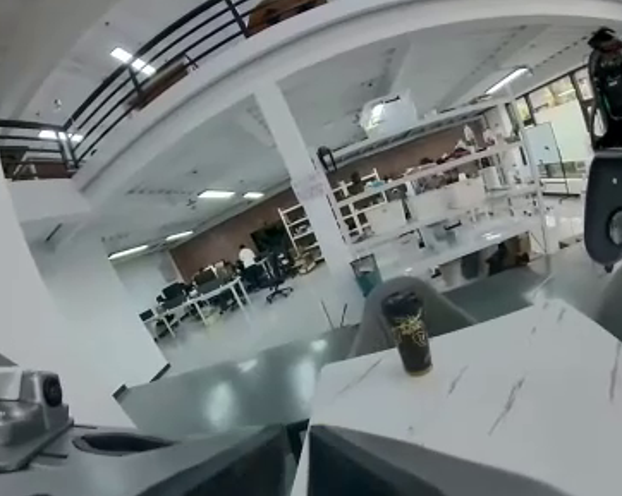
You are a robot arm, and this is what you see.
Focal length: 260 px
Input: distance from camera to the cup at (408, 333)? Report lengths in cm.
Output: About 48.5 centimetres.
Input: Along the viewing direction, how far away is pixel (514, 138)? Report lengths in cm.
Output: The camera is 211.5 centimetres from pixel (514, 138).
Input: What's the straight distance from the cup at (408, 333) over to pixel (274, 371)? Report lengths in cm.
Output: Roughly 209.9 centimetres in a straight line.
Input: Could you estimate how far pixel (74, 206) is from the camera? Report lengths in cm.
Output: The depth is 234.1 centimetres.
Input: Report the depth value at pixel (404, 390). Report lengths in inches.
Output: I'd say 18.8 inches.
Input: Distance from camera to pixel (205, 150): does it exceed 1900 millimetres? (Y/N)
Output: Y
